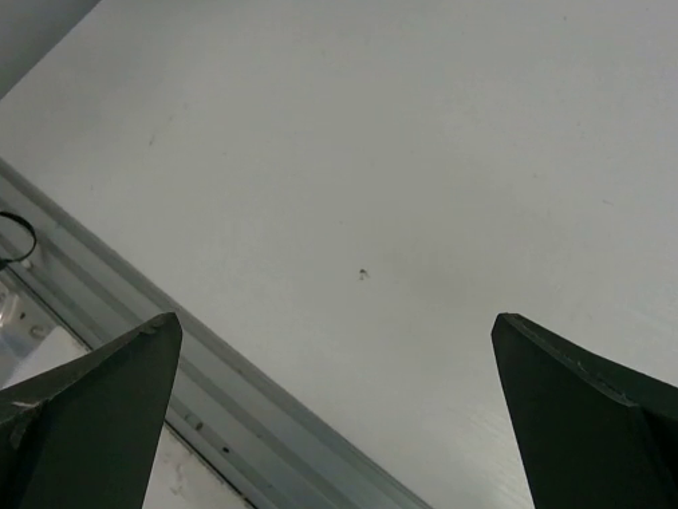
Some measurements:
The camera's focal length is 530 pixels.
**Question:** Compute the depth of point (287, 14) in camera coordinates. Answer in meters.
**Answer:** around 0.607 meters

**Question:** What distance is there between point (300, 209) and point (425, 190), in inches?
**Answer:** around 4.5 inches

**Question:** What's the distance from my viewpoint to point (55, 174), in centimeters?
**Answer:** around 59.1 centimeters

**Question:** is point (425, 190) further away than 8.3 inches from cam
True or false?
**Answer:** true

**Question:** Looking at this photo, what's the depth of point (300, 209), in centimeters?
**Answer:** around 48.8 centimeters

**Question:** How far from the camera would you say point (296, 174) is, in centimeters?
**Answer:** around 50.6 centimeters

